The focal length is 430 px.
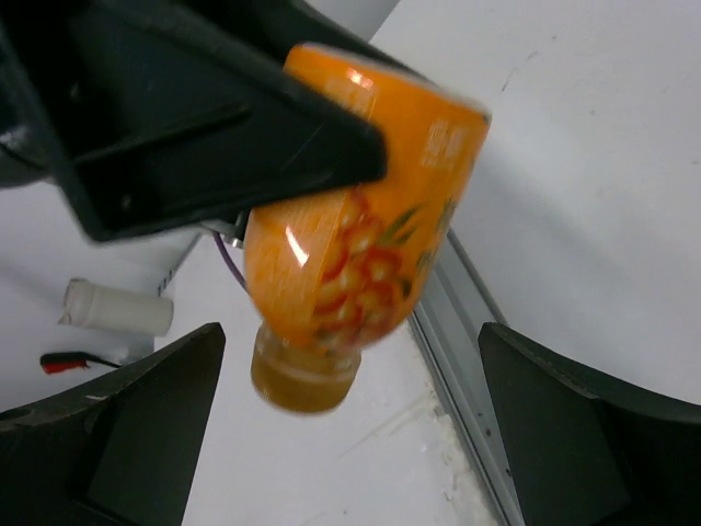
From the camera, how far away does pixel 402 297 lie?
0.125 metres

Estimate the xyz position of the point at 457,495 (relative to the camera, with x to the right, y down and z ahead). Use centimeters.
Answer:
(7.7, 17.5, 32.5)

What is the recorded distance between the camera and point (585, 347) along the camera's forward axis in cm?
28.9

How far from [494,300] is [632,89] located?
0.604ft

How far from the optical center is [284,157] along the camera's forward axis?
0.107m

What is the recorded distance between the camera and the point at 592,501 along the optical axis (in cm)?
7.9

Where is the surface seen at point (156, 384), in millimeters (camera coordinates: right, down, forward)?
(-47, 28, 100)

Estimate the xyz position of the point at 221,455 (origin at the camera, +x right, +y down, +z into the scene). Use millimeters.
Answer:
(-189, 267, 603)

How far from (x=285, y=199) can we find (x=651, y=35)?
0.340m

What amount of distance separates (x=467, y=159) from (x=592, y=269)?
23.4 cm

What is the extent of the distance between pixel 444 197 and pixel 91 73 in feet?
0.321

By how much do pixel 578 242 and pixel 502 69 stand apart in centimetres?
19.5

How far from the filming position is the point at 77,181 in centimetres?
11.0

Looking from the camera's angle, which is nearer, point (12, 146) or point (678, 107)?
point (12, 146)

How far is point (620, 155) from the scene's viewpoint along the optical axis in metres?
0.304

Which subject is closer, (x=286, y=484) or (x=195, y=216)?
(x=195, y=216)

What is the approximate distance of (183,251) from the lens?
90.4 centimetres

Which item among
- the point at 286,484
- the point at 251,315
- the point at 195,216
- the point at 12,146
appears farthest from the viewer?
the point at 251,315

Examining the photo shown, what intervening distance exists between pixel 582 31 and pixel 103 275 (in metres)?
0.928

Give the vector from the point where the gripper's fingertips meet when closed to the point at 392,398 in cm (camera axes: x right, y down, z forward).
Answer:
(3.6, 9.9, 24.9)

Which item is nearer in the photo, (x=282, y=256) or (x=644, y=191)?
(x=282, y=256)

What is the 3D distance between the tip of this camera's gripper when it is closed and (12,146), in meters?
0.152

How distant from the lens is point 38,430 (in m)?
0.065

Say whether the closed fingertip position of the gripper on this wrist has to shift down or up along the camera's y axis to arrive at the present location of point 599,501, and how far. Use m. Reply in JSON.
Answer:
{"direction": "down", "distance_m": 0.019}

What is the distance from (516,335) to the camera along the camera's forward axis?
12.7 centimetres

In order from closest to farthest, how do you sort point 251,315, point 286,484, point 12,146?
point 12,146 < point 286,484 < point 251,315

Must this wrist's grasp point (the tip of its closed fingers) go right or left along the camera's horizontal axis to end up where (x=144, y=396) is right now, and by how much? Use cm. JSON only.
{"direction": "left", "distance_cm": 4.5}
